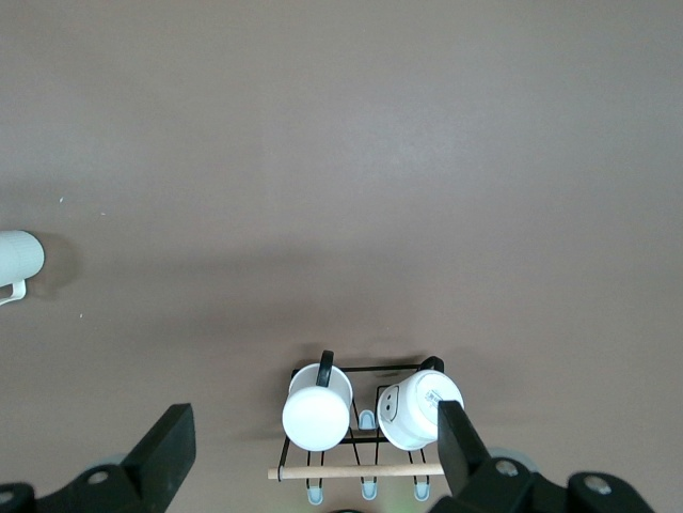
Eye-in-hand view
Query: I'd like the distance from the camera to the point at (413, 363). Give it in millimetres.
Result: 669 mm.
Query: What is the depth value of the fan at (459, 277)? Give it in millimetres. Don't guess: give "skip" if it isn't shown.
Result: skip
